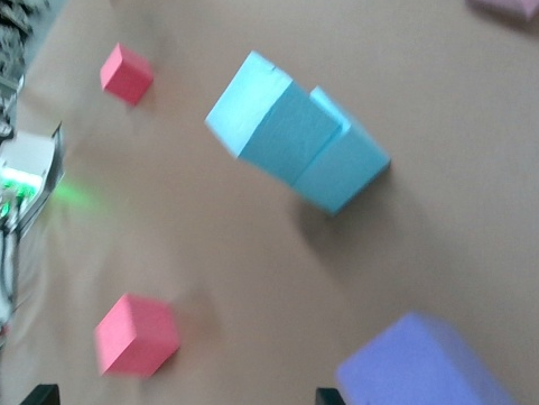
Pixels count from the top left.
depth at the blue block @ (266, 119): 29 centimeters
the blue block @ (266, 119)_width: 8 centimeters
